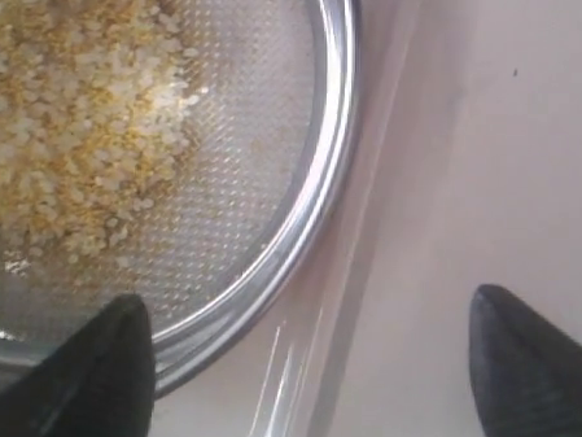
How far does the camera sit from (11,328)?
221mm

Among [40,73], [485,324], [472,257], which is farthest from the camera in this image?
[472,257]

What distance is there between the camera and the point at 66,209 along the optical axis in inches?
8.26

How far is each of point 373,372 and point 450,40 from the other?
113mm

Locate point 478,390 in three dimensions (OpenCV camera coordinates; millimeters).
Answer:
(27, 24, 93)

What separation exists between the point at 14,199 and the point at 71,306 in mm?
40

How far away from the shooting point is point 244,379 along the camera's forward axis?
0.729 ft

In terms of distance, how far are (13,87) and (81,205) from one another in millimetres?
42

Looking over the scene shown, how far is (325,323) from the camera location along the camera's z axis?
217 mm

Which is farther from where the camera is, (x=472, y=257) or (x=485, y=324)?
(x=472, y=257)

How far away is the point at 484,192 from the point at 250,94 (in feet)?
0.273

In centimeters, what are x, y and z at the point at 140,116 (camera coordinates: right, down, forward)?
(-4.8, -3.3, 20.4)

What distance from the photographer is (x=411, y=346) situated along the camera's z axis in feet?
0.711

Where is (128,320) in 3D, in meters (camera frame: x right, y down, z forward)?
(-0.026, 0.016, 0.104)

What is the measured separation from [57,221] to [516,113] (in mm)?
154

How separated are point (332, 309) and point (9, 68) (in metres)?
0.126

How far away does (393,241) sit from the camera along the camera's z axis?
0.214 meters

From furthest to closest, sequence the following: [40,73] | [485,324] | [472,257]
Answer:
1. [472,257]
2. [40,73]
3. [485,324]

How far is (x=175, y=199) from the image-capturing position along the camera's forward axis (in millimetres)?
214

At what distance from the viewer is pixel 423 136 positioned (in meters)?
0.210

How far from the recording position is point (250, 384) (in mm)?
222

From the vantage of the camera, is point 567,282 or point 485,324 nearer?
point 485,324

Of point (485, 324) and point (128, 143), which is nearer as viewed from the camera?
point (485, 324)
